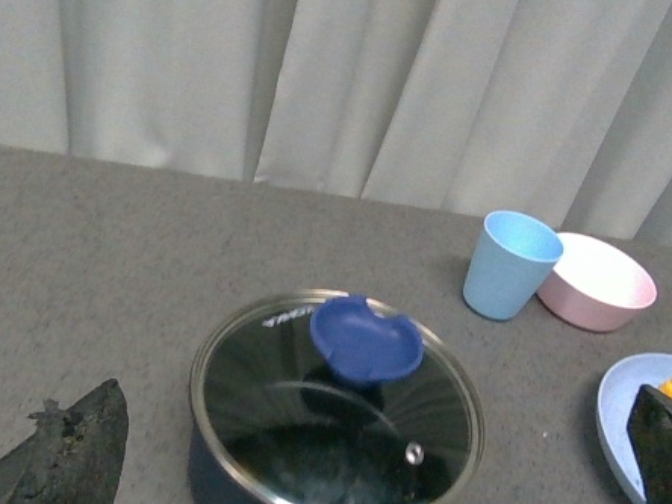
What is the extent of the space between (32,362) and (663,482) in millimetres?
415

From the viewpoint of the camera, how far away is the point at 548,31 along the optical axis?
62.3 centimetres

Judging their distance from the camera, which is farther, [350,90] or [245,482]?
[350,90]

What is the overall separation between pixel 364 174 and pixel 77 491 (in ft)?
2.097

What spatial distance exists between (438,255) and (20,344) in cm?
41.4

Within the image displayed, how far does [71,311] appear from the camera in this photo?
0.459m

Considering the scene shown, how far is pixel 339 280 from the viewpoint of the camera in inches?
22.63

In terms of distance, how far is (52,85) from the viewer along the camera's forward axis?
589 millimetres

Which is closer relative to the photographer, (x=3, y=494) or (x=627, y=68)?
(x=3, y=494)

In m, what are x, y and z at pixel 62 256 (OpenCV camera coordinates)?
(-0.233, 0.004, 0.507)

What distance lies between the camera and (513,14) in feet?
2.016

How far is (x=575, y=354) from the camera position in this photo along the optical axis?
574mm

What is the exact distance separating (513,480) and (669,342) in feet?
0.996

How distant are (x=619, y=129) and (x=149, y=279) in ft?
1.851

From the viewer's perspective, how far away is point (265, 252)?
22.97 inches

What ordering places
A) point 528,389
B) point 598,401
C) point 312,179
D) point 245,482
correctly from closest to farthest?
point 245,482 < point 598,401 < point 528,389 < point 312,179

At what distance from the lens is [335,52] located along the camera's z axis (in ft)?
1.954

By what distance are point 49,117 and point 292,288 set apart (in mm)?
308

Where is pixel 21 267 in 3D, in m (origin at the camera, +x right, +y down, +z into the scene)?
(-0.257, 0.012, 0.485)

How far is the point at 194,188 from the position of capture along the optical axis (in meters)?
0.643

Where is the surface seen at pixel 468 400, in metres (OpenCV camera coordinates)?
(0.080, 0.090, 0.361)

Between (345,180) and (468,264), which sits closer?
(468,264)

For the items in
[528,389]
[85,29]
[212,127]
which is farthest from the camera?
[212,127]
